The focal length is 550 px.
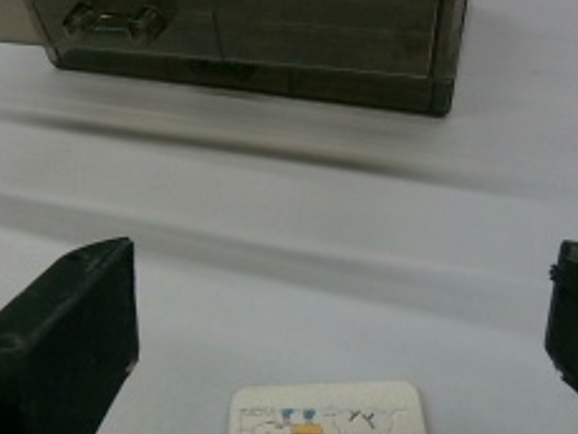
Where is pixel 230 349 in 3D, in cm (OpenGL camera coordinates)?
(-2.0, -4.6, -18.8)

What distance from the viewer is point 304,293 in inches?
7.99

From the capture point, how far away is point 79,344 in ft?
0.24

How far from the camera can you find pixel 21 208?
9.70 inches

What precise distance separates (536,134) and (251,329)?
0.553 feet

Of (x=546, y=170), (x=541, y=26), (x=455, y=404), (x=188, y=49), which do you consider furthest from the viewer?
(x=541, y=26)

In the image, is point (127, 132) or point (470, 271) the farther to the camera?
point (127, 132)

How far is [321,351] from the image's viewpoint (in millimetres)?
185

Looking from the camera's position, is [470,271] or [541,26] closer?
[470,271]

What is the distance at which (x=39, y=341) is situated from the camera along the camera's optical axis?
64mm

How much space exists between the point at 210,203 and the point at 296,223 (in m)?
0.04

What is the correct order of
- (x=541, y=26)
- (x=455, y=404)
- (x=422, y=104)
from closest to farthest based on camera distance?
(x=455, y=404) < (x=422, y=104) < (x=541, y=26)

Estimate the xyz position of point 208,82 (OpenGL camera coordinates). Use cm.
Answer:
(-4.4, 7.4, -30.6)

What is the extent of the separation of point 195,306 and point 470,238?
111 mm

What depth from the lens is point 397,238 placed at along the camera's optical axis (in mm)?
220

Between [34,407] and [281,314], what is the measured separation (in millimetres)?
138

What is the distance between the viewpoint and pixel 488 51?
1.053 ft

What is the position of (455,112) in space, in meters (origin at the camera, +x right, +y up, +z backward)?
(0.085, 0.053, -0.279)

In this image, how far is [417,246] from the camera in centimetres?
21.6

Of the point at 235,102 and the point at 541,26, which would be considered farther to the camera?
the point at 541,26

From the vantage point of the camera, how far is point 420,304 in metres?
0.20

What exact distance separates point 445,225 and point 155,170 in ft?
0.44

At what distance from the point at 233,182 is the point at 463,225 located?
0.10 metres
